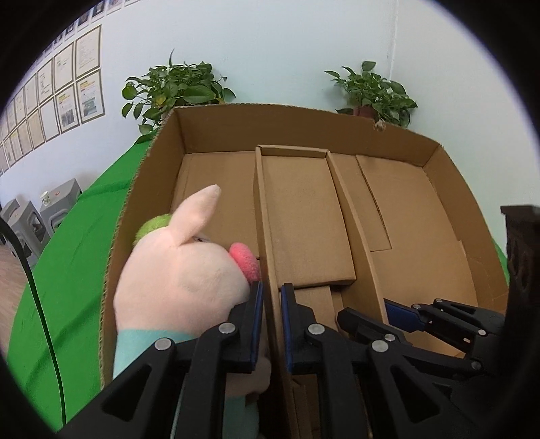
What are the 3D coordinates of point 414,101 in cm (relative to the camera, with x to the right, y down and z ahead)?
(65.8, -61.1, 63.7)

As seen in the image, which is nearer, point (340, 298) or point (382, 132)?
point (340, 298)

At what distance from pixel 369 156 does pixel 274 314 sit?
0.307 m

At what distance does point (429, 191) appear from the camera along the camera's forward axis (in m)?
0.288

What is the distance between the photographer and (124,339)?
3.15 inches

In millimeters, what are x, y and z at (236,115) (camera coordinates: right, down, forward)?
(-46, -150, 232)

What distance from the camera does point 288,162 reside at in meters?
0.196

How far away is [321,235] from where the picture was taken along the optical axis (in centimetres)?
16.7

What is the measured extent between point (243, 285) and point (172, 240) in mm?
49

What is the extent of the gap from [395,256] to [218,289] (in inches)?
8.42

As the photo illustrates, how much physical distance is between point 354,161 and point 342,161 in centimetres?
2.1

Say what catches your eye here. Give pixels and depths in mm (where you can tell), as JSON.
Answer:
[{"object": "pink plush pig", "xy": [178, 270], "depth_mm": 100}, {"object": "green cloth", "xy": [68, 270]}, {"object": "large open cardboard box", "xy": [449, 188]}, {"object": "black cable", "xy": [38, 303]}]

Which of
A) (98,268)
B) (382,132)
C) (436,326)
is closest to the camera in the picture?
(436,326)

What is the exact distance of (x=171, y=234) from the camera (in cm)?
11.6

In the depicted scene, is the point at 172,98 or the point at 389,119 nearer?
the point at 172,98

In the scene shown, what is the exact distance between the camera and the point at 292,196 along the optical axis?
7.05 inches

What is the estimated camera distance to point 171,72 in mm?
619

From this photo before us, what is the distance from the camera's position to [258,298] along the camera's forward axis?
104 mm
